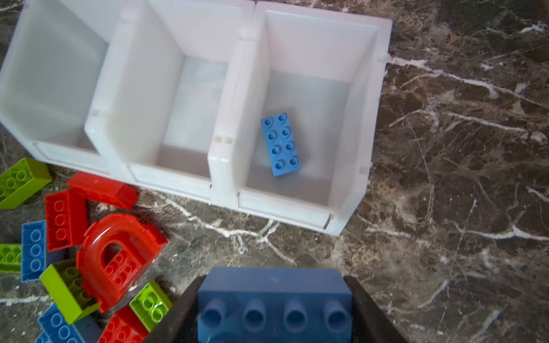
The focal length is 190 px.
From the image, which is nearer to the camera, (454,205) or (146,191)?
(454,205)

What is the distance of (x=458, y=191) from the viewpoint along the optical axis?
0.707 feet

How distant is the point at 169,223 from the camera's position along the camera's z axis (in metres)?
0.242

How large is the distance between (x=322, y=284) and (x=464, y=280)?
235 millimetres

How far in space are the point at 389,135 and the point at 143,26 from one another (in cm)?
28.4

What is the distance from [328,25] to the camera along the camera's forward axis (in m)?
0.170

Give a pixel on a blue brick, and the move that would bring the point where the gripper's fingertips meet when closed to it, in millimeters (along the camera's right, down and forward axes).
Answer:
(280, 144), offset (10, -84, 119)

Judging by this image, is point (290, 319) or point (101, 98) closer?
point (290, 319)

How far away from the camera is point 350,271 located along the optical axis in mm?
216

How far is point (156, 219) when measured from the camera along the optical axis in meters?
0.244

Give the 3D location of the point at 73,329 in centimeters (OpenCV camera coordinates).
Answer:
(-22.9, 16.4, 22.1)

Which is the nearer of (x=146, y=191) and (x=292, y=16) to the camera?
(x=292, y=16)

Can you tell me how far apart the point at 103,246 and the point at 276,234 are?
20.8 centimetres

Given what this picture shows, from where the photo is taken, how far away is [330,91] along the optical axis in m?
0.236

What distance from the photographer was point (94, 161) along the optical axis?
21.5 centimetres

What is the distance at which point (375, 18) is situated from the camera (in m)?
0.163

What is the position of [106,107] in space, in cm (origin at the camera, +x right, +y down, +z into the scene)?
(-15.0, -6.0, 17.4)

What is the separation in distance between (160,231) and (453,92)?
0.389 m
